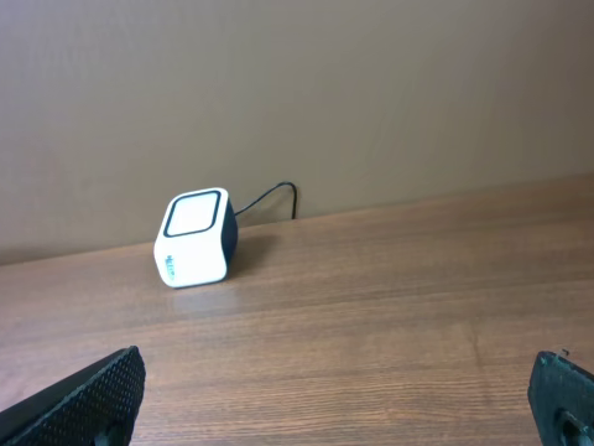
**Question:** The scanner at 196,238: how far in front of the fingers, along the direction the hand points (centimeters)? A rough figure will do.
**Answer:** 37 cm

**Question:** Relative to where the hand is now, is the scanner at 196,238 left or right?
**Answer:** Left

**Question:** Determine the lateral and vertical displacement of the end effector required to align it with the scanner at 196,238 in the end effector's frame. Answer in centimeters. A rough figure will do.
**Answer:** Left 18 cm and down 16 cm

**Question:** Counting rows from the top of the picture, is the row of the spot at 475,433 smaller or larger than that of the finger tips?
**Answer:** Larger

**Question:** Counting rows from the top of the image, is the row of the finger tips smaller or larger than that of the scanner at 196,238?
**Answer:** Larger

